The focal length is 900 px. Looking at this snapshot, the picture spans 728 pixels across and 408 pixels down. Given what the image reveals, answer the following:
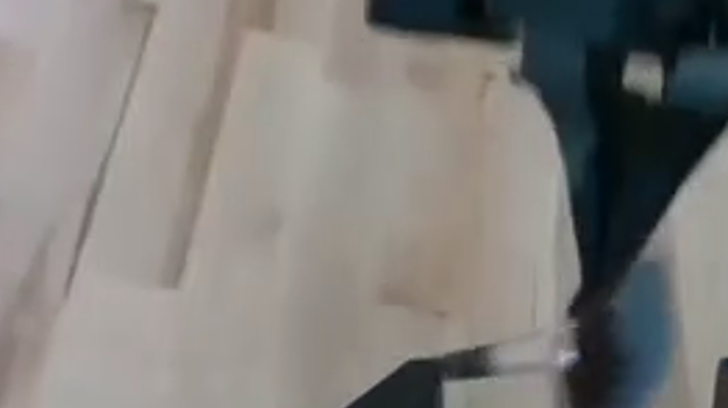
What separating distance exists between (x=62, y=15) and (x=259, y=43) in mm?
94

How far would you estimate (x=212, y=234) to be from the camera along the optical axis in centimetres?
42.7

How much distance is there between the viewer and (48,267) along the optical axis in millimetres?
403

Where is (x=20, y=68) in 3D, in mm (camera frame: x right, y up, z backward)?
(-157, 63, -451)

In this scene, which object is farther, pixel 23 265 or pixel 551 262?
pixel 551 262

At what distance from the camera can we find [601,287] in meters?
0.291

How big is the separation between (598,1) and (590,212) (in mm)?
89

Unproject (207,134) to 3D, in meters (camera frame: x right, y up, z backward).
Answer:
(-0.073, 0.033, -0.454)

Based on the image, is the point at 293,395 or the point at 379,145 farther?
the point at 379,145

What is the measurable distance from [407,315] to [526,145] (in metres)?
0.130

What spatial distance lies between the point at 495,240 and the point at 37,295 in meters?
0.212

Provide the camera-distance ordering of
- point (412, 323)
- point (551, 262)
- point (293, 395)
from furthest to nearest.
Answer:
point (551, 262) → point (412, 323) → point (293, 395)

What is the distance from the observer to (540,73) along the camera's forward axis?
0.281 m

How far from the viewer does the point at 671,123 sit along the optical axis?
266 millimetres

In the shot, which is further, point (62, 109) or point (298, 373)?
point (62, 109)

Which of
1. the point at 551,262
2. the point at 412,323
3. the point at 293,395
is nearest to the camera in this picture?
the point at 293,395

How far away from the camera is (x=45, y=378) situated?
1.245 feet

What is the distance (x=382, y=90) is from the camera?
1.615 ft

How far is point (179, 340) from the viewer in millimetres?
398

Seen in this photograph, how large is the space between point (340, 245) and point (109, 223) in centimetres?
10.3

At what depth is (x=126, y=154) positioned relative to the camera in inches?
17.28

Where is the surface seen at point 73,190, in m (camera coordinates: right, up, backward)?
(-0.126, 0.006, -0.424)

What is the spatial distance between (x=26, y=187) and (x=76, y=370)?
3.49 inches
